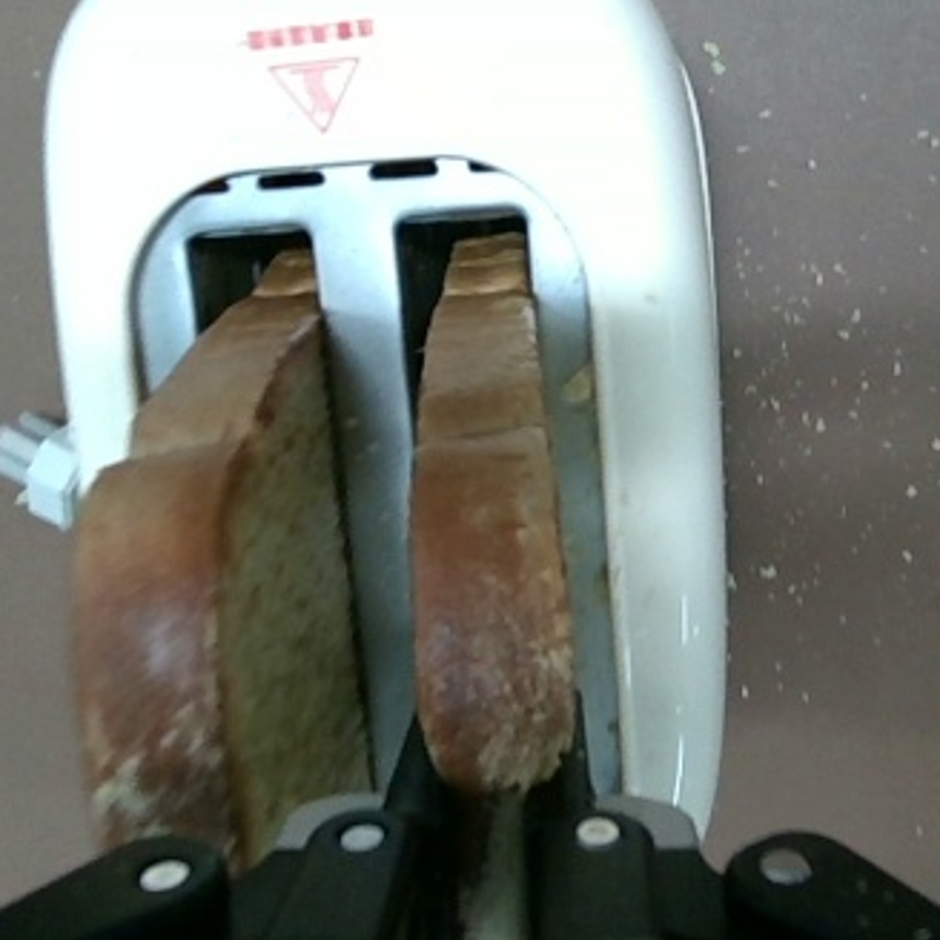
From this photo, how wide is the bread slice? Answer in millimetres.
18 millimetres

